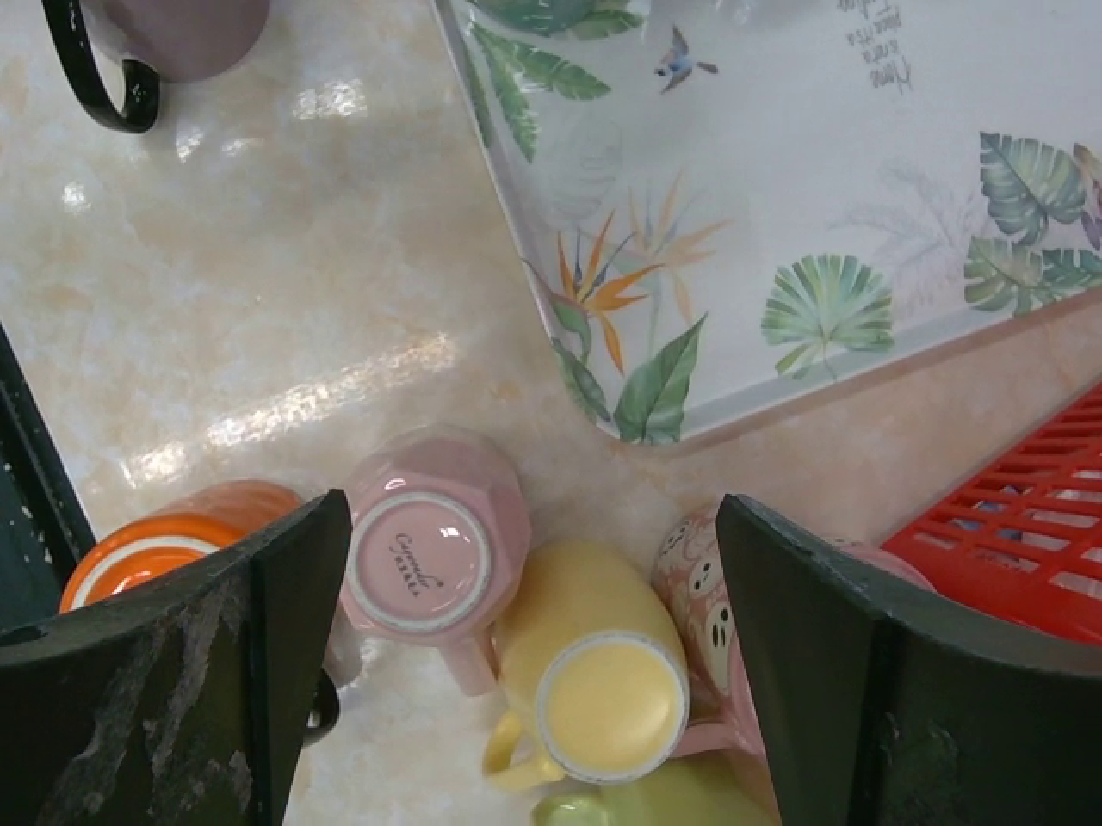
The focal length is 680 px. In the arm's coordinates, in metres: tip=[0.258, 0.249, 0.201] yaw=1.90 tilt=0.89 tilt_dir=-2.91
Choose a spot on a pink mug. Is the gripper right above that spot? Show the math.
Pink mug: at (441, 529)
Going straight down, the gripper lands at: (503, 476)
Error right in the image: about -0.021 m
Error up in the image: about -0.016 m
Image right, in the arm's axes = (cos(yaw), sin(yaw)) = (cos(1.90), sin(1.90)) = (-0.323, 0.946)
Image up, in the arm's axes = (-sin(yaw), cos(yaw)) = (-0.946, -0.323)
Move = error right * image right + error up * image up = -0.021 * (-0.323, 0.946) + (-0.016) * (-0.946, -0.323) = (0.022, -0.015) m
Goal = tip + move = (0.258, 0.249) + (0.022, -0.015) = (0.280, 0.234) m
Length of the move = sqrt(0.022^2 + (-0.015)^2) = 0.027 m
Lined up (within 0.02 m)? 0.027 >= 0.02, so no
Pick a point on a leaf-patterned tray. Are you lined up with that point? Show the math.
Leaf-patterned tray: at (767, 198)
Going straight down, the gripper lands at: (503, 476)
Error right in the image: about 0.137 m
Error up in the image: about 0.135 m
Image right, in the arm's axes = (cos(yaw), sin(yaw)) = (cos(1.90), sin(1.90)) = (-0.323, 0.946)
Image up, in the arm's axes = (-sin(yaw), cos(yaw)) = (-0.946, -0.323)
Move = error right * image right + error up * image up = 0.137 * (-0.323, 0.946) + 0.135 * (-0.946, -0.323) = (-0.172, 0.086) m
Goal = tip + move = (0.258, 0.249) + (-0.172, 0.086) = (0.086, 0.335) m
Length of the move = sqrt((-0.172)^2 + 0.086^2) = 0.192 m
Lined up (within 0.02 m)? 0.192 >= 0.02, so no
